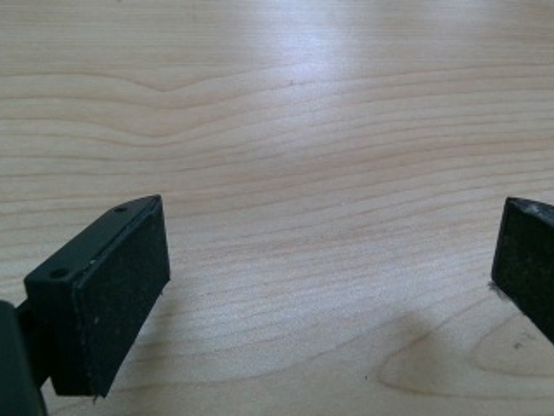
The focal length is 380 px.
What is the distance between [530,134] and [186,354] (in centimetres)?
16.2

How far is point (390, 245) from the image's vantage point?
122 millimetres

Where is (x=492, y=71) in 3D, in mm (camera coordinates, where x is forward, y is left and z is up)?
(180, -106, 67)

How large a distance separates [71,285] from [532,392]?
0.12 metres

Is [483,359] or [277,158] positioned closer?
[483,359]

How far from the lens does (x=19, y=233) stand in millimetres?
114

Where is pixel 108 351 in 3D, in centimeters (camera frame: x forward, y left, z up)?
(6.8, 3.0, -2.6)

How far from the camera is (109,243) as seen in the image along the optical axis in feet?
0.23

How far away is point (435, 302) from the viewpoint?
0.11 metres

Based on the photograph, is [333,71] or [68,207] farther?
[333,71]

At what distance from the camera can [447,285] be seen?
0.12m

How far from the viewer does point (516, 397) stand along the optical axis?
3.91 inches

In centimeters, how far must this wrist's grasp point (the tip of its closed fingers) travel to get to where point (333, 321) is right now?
2.6

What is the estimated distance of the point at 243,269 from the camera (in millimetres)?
114

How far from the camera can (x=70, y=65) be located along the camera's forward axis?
0.508ft

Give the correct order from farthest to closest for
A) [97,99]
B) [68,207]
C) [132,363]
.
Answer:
[97,99] > [68,207] > [132,363]

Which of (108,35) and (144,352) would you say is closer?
(144,352)

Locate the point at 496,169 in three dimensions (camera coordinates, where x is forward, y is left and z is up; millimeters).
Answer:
(145, -87, 15)

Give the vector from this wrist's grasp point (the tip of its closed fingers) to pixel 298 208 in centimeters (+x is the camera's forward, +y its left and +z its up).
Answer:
(1.4, 0.7, 0.7)

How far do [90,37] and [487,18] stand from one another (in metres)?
0.21

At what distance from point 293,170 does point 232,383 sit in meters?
0.07

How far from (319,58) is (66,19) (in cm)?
11.4

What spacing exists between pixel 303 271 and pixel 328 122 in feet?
0.21

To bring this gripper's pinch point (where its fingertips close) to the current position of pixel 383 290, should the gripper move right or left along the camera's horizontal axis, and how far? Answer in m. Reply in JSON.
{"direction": "right", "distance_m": 0.018}

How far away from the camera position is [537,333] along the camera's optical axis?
0.359 ft

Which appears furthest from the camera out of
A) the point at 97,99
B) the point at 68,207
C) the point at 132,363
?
the point at 97,99

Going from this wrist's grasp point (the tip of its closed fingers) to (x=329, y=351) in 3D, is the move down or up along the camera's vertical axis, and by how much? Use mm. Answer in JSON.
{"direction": "down", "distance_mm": 32}
